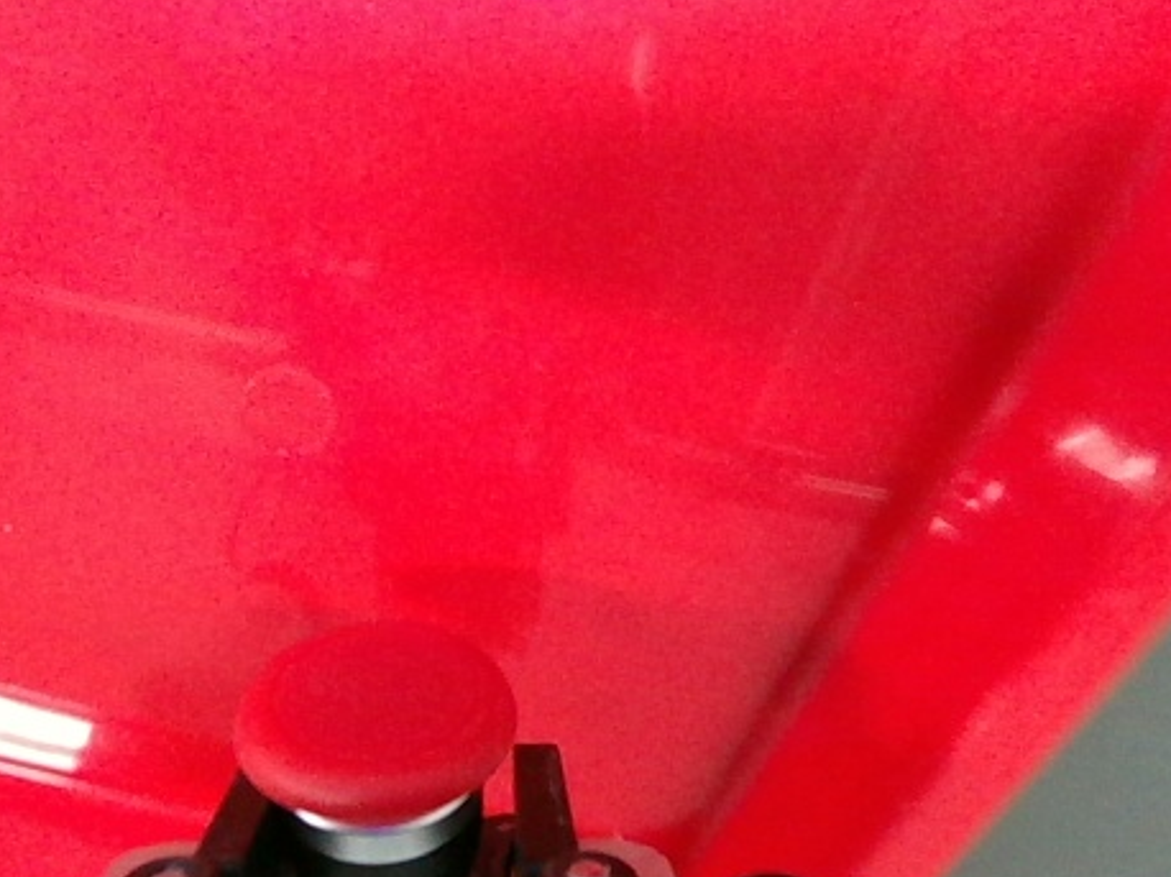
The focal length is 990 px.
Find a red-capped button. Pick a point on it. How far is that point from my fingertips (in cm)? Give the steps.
Where the fingertips would meet: at (406, 843), depth: about 16.4 cm
Red-capped button: at (372, 724), depth: about 13.1 cm
Forward = object depth - fingertip depth = 13.1 - 16.4 = -3.3 cm
Right of the fingertips: about -0.2 cm
Down from the fingertips: about -2.8 cm
Distance = sqrt(forward^2 + right^2 + down^2) = sqrt((-3.3)^2 + (-0.2)^2 + (-2.8)^2) = 4.3 cm
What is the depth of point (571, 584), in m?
0.18
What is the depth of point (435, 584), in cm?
18.4
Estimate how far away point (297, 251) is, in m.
0.15
